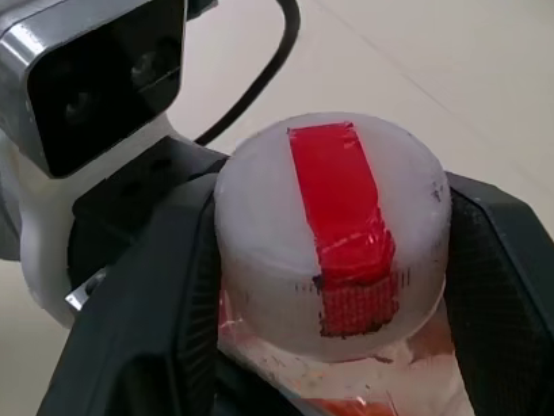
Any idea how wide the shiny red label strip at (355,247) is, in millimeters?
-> 11 millimeters
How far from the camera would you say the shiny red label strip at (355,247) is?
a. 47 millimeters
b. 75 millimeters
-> b
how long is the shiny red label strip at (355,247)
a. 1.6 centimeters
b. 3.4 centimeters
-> b
